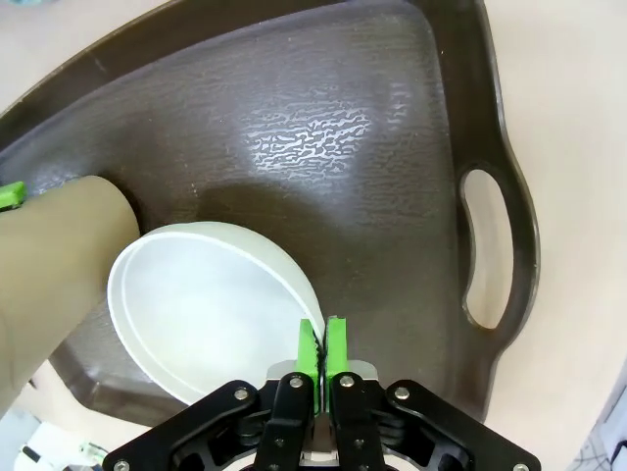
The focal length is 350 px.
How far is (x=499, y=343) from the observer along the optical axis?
0.163 meters

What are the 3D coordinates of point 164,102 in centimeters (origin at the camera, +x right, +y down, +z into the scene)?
(-8.0, -7.3, 16.7)

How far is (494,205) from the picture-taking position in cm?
15.8

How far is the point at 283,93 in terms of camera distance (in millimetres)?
155

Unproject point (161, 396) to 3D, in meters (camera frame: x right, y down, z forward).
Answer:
(-0.141, 0.142, 0.286)

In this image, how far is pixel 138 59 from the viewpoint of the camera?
0.153m

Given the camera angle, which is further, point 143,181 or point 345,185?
point 143,181

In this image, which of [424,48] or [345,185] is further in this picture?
[345,185]

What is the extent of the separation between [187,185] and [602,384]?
32.4 centimetres

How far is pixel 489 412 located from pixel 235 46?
28.7 centimetres

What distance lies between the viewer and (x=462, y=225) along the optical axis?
16.4 centimetres

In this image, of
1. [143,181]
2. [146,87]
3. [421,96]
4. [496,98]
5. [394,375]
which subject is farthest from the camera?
[394,375]

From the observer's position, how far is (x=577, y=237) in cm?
15.7

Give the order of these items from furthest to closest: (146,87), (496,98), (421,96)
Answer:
(146,87) > (421,96) > (496,98)

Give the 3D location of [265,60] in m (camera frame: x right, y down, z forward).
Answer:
(-0.023, -0.084, 0.150)

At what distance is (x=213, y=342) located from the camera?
7.37 inches

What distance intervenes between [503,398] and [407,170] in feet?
0.597

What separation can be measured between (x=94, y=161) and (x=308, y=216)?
0.463 ft

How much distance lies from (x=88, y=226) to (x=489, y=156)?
0.191 metres

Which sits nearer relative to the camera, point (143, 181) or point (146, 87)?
point (146, 87)

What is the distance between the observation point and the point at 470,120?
135mm

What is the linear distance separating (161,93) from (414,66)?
5.02 inches

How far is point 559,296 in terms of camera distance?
0.571 feet
